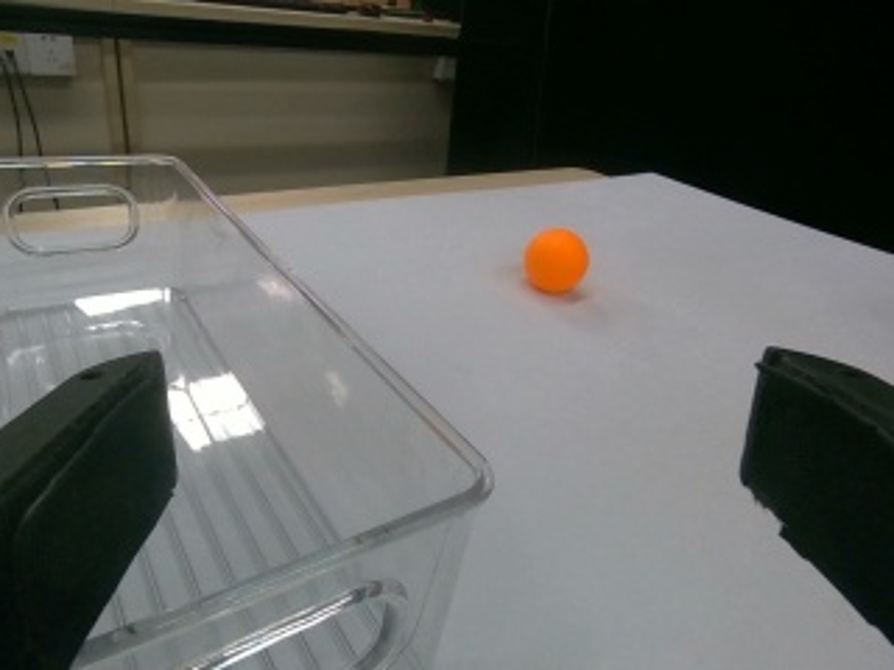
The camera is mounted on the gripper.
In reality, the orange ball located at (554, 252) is 1.5 inches wide.
